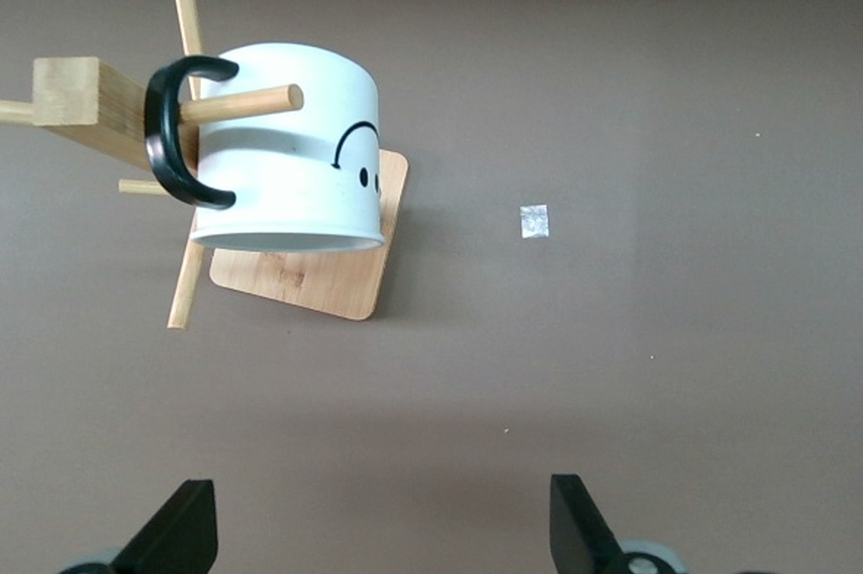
- In the camera's picture, would you move the gripper up or down to point at the cup?
- That's a move up.
- In which lateral direction, left or right, does the cup sit relative to the gripper?
- Left, no doubt.
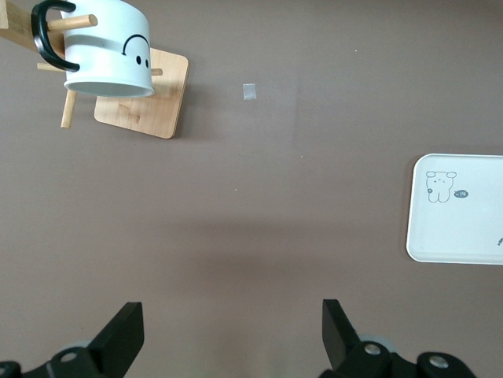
- In the camera's picture, would you move the gripper up or down to point at the cup?
- That's a move up.
- In which lateral direction, left or right, does the cup sit relative to the gripper?
- Left, no doubt.
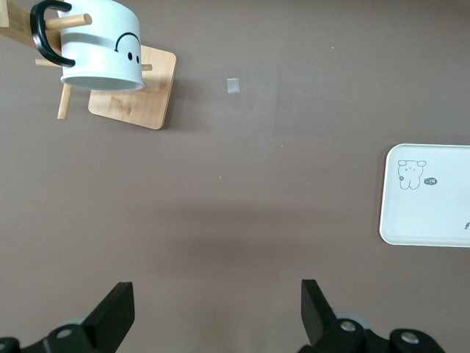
- In the camera's picture, would you move the gripper up or down to point at the cup?
- That's a move up.
- In which lateral direction, left or right, does the cup sit relative to the gripper?
- Left, no doubt.
